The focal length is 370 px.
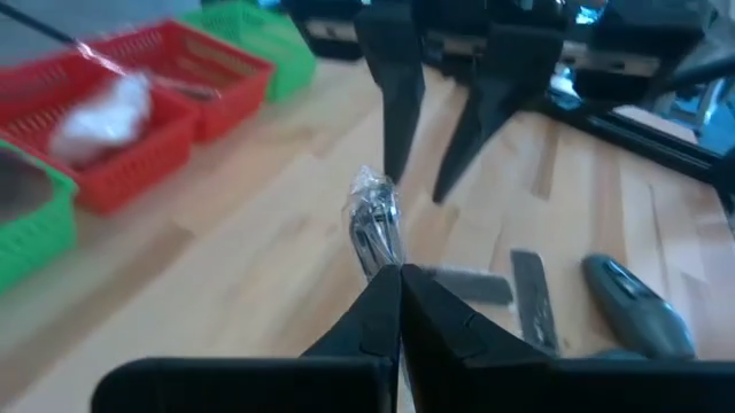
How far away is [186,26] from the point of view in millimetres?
417

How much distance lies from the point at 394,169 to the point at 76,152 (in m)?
0.271

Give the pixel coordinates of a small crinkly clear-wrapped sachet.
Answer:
(373, 221)

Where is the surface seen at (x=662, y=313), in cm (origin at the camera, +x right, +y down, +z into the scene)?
(22.8, 8.1, 28.7)

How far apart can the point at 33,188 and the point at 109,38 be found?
0.200 meters

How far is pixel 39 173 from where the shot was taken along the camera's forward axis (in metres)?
0.243

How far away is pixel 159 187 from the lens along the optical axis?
1.065 feet

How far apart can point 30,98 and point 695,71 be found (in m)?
0.735

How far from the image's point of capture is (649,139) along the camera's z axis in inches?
22.19

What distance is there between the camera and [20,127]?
32.2 centimetres

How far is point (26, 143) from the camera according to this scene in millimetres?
322

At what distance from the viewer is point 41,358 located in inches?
8.59

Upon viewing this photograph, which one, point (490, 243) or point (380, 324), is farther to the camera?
point (490, 243)

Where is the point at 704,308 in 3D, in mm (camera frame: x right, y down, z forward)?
(329, 96, 361)

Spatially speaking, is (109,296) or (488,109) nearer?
(488,109)

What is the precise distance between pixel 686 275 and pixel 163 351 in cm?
49.2

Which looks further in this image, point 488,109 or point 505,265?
point 505,265

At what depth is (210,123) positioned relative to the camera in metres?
0.350
